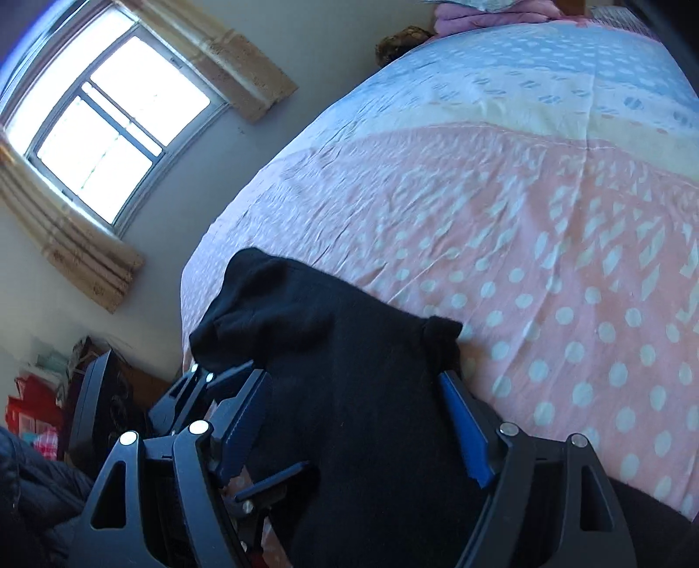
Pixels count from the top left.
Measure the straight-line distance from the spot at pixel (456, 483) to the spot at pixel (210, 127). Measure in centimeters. 159.6 centimeters
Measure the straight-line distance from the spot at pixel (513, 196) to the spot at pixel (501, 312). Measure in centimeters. 8.8 centimeters
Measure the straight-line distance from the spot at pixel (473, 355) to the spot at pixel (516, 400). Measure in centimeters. 3.1 centimeters
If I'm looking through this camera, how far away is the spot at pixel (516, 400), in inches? It's roughly 3.5 inches from the lens.
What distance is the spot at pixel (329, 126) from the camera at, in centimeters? Approximately 49.0 centimeters.
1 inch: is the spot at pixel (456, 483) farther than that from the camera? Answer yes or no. Yes
